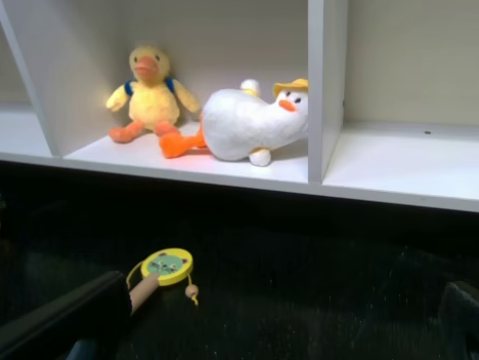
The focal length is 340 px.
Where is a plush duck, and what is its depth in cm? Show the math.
Pixel: (248, 127)
Edge pixels: (233, 89), (233, 160)
Apparent size = 160 - 89 = 71 px
True size ~ 7.5 cm
Distance = focal length * true size / apparent size = 340 * 7.5 / 71 = 35.9 cm
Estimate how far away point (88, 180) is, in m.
0.532
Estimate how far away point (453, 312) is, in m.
0.091
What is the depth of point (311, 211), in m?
0.435
